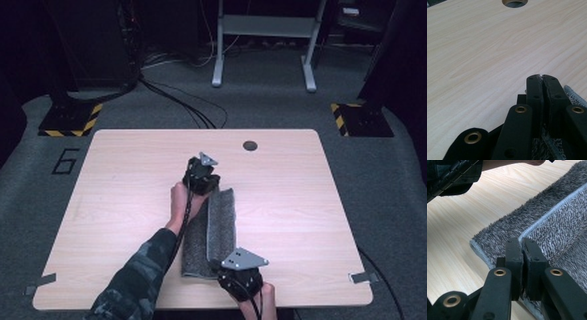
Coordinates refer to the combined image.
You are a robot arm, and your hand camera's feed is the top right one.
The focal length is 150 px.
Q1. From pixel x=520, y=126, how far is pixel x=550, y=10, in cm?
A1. They're about 25.0 centimeters apart.

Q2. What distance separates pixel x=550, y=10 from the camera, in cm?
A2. Estimated at 25.3 centimeters.

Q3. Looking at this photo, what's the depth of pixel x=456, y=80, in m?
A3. Pixel x=456, y=80 sits about 0.200 meters away.

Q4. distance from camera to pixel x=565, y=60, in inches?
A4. 7.7 inches from the camera.

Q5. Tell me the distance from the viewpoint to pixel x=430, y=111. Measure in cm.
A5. About 18.3 centimeters from the camera.

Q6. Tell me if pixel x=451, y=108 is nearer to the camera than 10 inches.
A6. Yes

